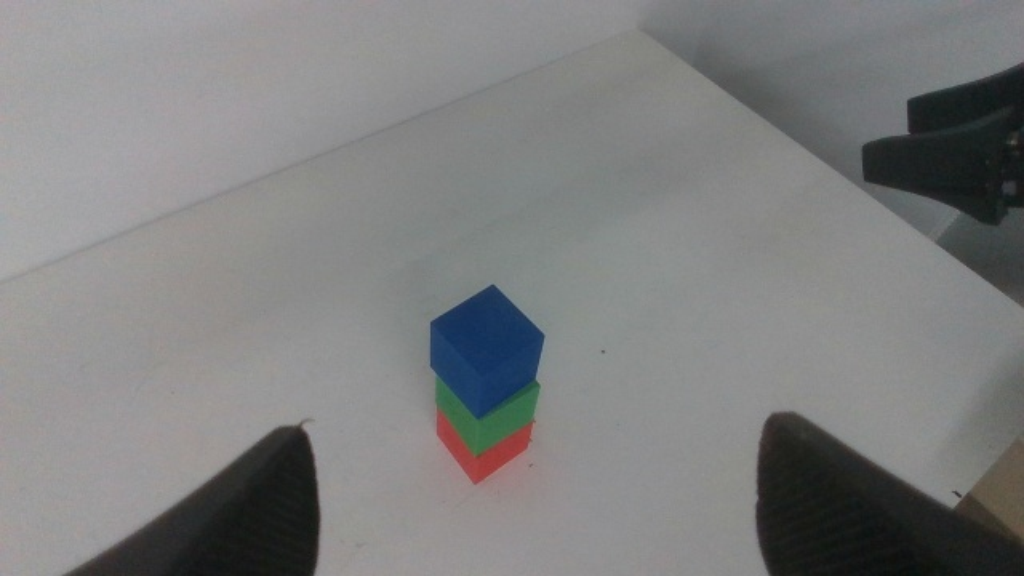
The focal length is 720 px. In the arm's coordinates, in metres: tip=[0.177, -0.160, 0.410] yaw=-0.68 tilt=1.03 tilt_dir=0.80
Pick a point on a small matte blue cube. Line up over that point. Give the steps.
Small matte blue cube: pixel (485, 336)
Going straight down, the gripper lands: below the image
Gap right in the image: about 0.014 m
Gap up in the image: about 0.188 m
Image right, in the arm's axes = (cos(yaw), sin(yaw)) = (cos(-0.68), sin(-0.68)) = (0.778, -0.629)
Image up, in the arm's axes = (-sin(yaw), cos(yaw)) = (0.629, 0.778)
Move = gap right * image right + gap up * image up = 0.014 * (0.778, -0.629) + 0.188 * (0.629, 0.778) = (0.129, 0.137) m
Target = tip + move = (0.177, -0.160) + (0.129, 0.137) = (0.306, -0.023) m
Length of the move = sqrt(0.129^2 + 0.137^2) = 0.188 m
Lined up already (within 0.02 m)? 0.188 >= 0.02, so no
